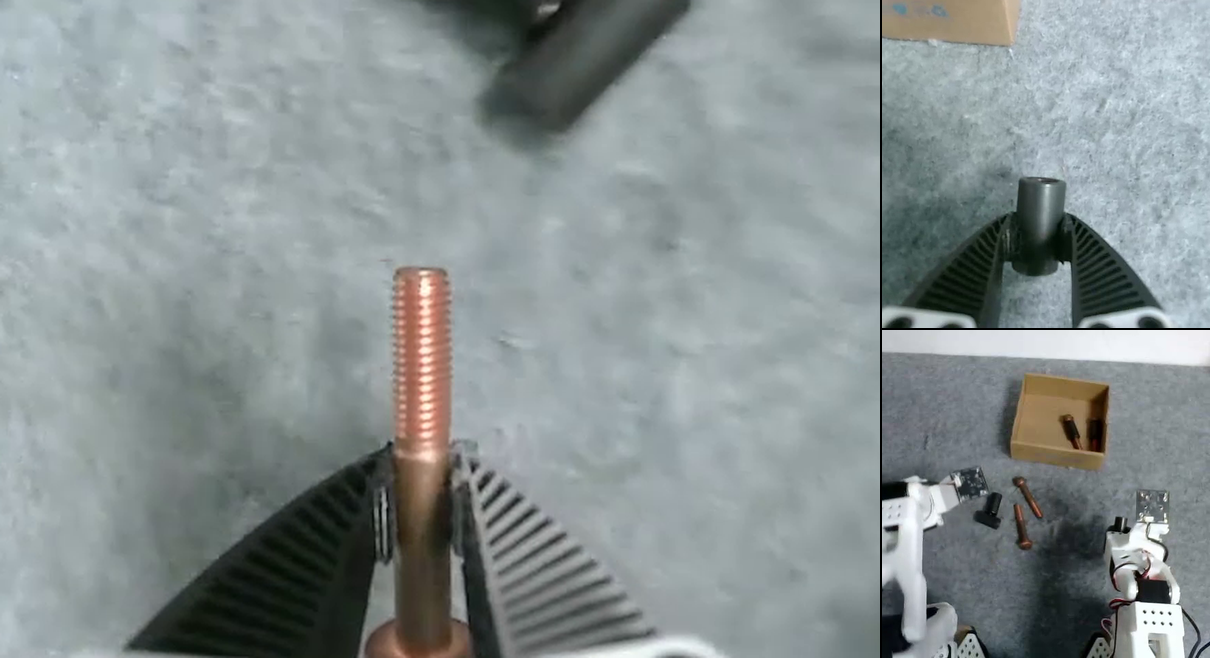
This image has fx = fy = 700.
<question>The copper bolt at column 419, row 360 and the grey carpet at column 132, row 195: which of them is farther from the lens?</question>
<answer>the grey carpet</answer>
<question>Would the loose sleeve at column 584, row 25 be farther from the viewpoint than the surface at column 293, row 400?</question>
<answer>nope</answer>
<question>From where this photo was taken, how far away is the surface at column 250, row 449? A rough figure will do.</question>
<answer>214 mm</answer>
